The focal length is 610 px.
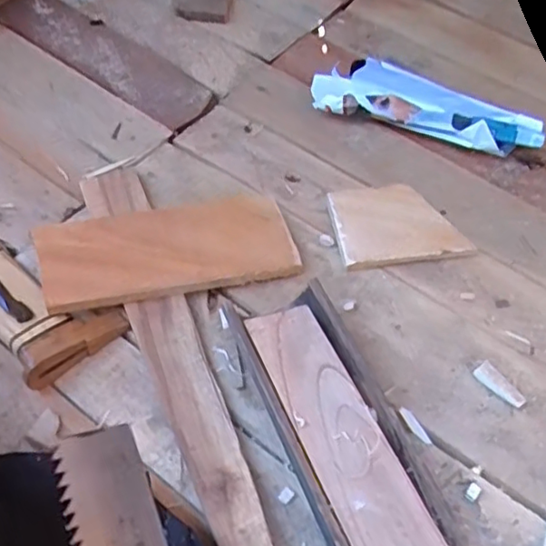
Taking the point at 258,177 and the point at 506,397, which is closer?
the point at 506,397

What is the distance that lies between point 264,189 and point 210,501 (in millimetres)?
343

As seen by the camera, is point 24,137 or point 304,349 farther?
point 24,137

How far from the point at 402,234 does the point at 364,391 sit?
0.196 metres

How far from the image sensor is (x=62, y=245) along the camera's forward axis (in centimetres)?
57.6

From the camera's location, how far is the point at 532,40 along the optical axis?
84.7 cm

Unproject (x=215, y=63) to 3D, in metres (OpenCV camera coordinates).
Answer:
(-0.074, -0.270, 0.791)

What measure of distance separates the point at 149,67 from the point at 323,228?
0.323 metres

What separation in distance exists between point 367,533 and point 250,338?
178mm

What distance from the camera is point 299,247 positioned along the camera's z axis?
0.631 meters

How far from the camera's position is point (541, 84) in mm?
822

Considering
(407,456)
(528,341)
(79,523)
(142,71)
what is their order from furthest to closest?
(142,71) → (528,341) → (407,456) → (79,523)

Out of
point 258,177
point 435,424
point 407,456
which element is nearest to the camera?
point 407,456

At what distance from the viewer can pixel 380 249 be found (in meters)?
0.624

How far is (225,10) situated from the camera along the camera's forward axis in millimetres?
847

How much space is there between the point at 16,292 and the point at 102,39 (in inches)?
16.00

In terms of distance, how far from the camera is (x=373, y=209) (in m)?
0.644

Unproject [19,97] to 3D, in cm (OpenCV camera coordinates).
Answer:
(-32.5, -22.5, 78.7)

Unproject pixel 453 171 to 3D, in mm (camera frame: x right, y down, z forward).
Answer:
(208, -117, 707)

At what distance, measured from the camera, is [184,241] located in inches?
23.05

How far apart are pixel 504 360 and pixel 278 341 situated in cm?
22.0

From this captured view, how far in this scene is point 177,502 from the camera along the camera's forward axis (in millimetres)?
481

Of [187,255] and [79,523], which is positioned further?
[187,255]
